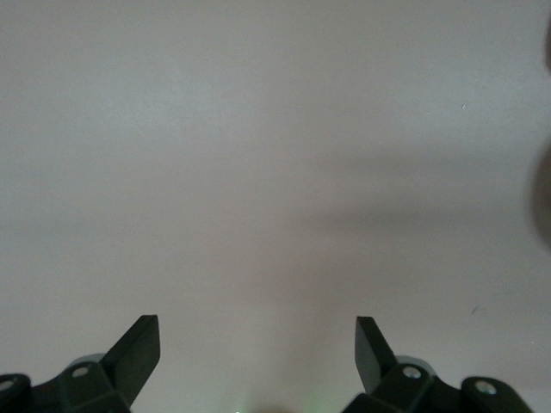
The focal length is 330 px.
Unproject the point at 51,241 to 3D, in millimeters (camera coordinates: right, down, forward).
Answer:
(-416, 57, 607)

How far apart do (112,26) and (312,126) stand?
1.163 ft

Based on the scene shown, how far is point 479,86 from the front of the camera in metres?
0.54

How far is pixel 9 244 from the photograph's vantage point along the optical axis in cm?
60.9

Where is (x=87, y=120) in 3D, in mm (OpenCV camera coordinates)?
(-321, -150, 556)

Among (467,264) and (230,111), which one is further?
(467,264)

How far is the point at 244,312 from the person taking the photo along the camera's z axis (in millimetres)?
636

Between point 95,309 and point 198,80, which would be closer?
point 198,80

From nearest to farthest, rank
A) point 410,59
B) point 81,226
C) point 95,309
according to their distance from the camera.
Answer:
point 410,59, point 81,226, point 95,309

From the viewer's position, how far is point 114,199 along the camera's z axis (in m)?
0.59

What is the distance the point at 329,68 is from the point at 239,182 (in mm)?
237

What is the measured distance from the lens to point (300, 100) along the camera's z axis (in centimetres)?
54.4

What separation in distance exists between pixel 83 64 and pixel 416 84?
54.0 cm

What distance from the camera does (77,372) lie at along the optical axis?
0.11 meters

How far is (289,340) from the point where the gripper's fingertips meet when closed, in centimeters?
52.3

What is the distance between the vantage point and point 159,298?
0.63 m

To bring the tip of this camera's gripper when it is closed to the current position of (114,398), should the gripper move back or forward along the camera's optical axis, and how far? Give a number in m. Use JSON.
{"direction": "back", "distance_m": 0.077}

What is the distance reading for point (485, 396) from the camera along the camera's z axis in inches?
3.62

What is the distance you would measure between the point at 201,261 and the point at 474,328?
540 millimetres

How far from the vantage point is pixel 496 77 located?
1.755ft

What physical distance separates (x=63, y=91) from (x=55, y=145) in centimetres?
9.2

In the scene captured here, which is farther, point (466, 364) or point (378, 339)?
point (466, 364)

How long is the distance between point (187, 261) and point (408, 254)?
40.5 centimetres

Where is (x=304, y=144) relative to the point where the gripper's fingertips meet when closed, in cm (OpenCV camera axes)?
(5.4, -17.2, 39.6)

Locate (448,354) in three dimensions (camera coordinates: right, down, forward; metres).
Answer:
(0.336, 0.285, 0.654)

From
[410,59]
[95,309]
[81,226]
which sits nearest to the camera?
[410,59]

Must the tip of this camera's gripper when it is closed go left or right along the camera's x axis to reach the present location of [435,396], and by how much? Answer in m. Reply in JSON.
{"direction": "right", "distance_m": 0.058}
